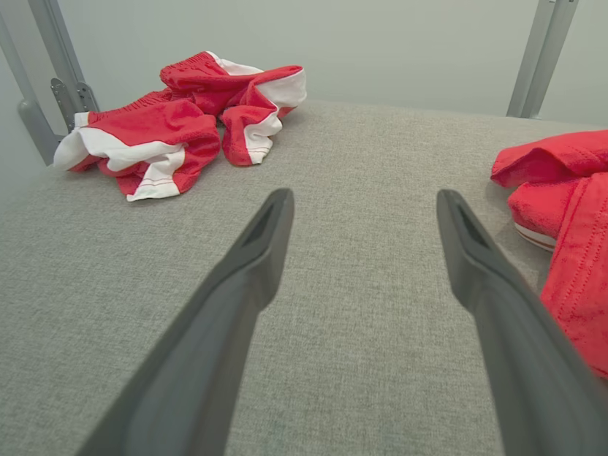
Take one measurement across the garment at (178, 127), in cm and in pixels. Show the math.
Physical span ≈ 21.9 cm
Opposite edges: (67, 170), (305, 79)
Apparent span = sqrt((305 - 67)^2 + (170 - 79)^2) = 255 px
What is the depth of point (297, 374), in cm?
17.4
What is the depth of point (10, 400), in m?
0.16
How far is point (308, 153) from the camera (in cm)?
32.9
